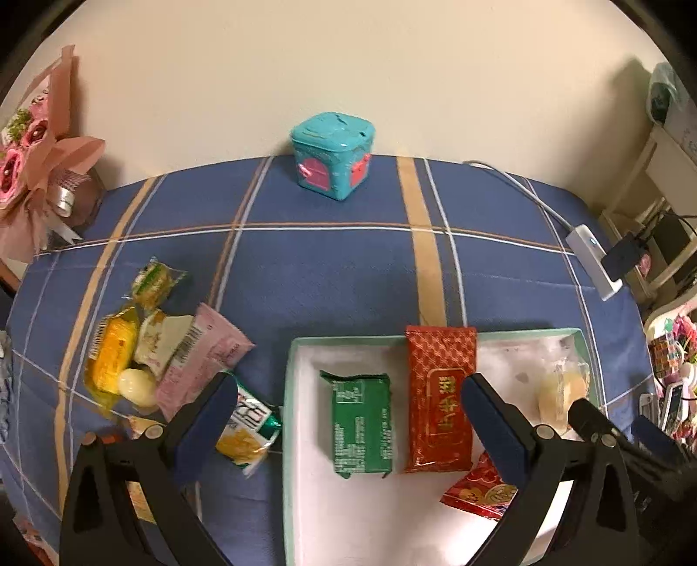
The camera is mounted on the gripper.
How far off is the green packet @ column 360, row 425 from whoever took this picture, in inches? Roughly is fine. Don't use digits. Seven inches
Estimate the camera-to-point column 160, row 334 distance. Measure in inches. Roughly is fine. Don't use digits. Seven inches
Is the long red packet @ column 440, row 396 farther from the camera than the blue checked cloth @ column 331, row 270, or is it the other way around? The blue checked cloth
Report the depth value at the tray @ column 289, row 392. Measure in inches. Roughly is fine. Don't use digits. Seven inches
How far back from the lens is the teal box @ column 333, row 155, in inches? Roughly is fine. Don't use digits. Ten inches
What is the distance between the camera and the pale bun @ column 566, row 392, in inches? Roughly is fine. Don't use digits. Six inches
